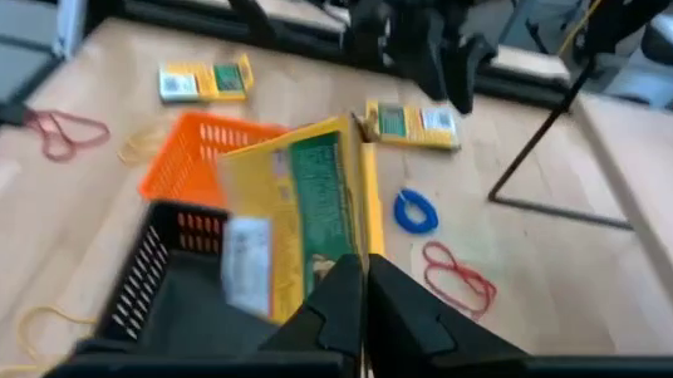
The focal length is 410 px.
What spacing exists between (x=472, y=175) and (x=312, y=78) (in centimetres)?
25.2

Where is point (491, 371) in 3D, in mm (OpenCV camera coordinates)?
(16, 18, 41)

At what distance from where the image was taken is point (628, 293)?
1.385 feet

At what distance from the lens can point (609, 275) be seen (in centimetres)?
43.3

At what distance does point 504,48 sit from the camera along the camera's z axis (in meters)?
0.743

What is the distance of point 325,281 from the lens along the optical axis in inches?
3.34

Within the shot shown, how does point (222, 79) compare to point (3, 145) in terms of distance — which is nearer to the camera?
point (3, 145)

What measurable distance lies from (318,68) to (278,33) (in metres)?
0.076

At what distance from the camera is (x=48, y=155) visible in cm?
38.1

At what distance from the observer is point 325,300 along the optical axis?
0.075 meters

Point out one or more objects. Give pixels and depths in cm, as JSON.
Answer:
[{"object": "crayon box", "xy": [291, 229], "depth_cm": 14.5}]

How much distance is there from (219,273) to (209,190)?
95mm

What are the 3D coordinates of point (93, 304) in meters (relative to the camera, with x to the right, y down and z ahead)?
(-0.186, 0.088, 0.297)

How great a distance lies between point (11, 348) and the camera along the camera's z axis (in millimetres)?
264

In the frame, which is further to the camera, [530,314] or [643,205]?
[530,314]

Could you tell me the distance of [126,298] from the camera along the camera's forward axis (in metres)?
0.261

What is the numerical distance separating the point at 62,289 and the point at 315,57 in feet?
1.445

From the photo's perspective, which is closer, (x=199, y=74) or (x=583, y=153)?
(x=199, y=74)
